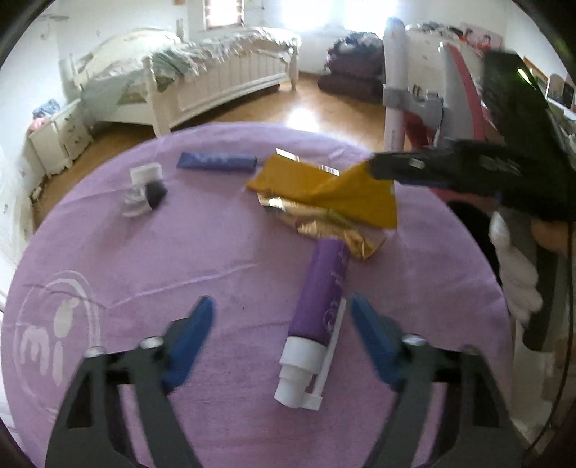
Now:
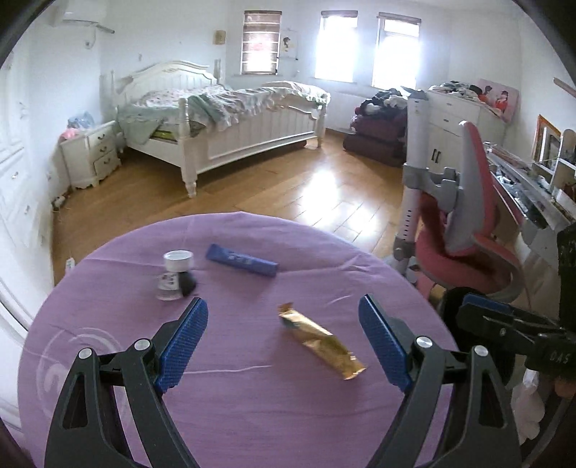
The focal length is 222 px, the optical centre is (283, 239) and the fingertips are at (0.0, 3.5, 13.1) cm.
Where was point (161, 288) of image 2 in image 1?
[126, 202]
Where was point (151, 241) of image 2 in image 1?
[119, 167]
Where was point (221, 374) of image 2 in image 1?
[198, 284]
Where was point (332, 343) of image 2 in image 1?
[332, 221]
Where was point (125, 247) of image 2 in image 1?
[94, 181]
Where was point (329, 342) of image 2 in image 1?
[329, 220]
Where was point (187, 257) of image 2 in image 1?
[154, 166]
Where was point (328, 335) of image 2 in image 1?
[326, 212]
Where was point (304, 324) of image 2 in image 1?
[294, 207]
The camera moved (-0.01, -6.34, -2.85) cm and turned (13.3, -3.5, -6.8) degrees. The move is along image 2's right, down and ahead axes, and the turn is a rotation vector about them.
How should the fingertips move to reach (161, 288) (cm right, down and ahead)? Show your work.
Match in image 1: (126, 202)
Lens distortion: too large to triangulate
Depth by eye: about 22.3 cm
Right of the camera: about -14.0 cm
Down from the camera: about 5.6 cm
Offset = (right, down, depth) - fingertips = (-14.0, 5.6, 22.3) - (0.0, 3.5, 13.1) = (-14.0, 2.1, 9.2) cm
Would the fingertips close on that exact spot? no
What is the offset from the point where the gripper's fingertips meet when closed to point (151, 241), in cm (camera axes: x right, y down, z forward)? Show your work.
Match in image 1: (119, 167)
Lens distortion: too large to triangulate
Depth by eye: about 27.8 cm
Right of the camera: about -18.9 cm
Down from the camera: about 0.2 cm
Offset = (right, down, depth) - fingertips = (-18.9, 0.2, 27.8) - (0.0, 3.5, 13.1) = (-18.9, -3.3, 14.7) cm
Would the fingertips close on that exact spot? no
